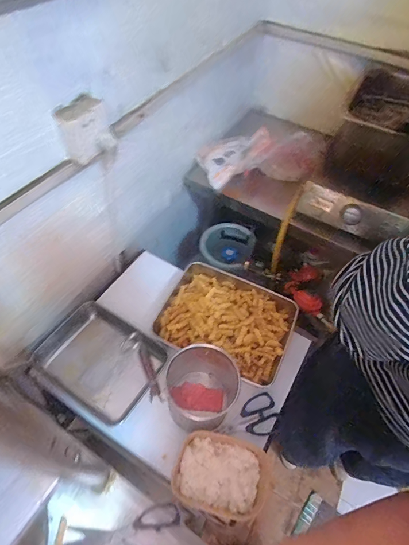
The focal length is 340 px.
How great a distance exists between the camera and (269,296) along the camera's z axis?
850 millimetres

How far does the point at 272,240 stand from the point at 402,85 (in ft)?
2.033

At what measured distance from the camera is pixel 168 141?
933 millimetres

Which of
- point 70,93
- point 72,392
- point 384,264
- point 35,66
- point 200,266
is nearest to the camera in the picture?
point 384,264

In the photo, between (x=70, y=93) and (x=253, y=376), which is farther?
(x=253, y=376)

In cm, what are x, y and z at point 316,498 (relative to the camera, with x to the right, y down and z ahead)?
(40.5, 82.2, 123.2)

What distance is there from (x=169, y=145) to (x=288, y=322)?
579 mm

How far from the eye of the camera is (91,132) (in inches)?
23.38

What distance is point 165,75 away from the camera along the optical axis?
75.6 cm

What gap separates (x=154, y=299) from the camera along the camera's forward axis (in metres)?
0.866

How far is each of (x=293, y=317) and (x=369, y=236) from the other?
30.9 centimetres

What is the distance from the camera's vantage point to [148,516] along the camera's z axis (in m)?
0.556

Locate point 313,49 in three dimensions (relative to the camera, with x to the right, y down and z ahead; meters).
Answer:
(0.327, -0.671, 1.021)

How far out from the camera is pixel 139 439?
26.61 inches

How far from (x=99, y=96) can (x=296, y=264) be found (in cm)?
79.6

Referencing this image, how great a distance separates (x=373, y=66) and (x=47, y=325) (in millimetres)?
1198

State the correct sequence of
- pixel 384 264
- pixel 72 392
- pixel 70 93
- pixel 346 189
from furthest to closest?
pixel 346 189, pixel 72 392, pixel 70 93, pixel 384 264

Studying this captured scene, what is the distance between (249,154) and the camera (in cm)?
105.3

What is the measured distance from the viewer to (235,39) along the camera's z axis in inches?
46.11

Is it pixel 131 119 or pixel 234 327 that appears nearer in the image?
pixel 131 119

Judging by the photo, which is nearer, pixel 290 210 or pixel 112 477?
pixel 112 477

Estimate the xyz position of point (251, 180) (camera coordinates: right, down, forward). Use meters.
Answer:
(0.148, -0.285, 1.057)

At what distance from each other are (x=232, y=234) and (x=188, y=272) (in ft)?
0.909
